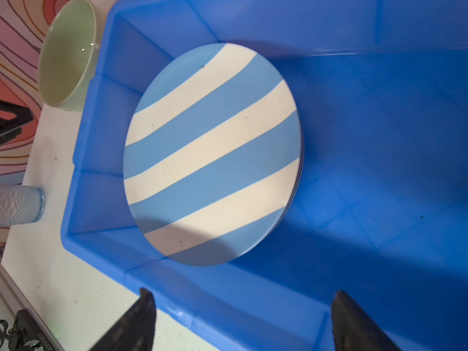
In comparison with the blue plastic bin @ x=431, y=62, is the striped plate @ x=211, y=165 positioned left or right in the photo? left
Compared to the striped plate @ x=211, y=165, is the blue plastic bin @ x=431, y=62 down or up on screen? up
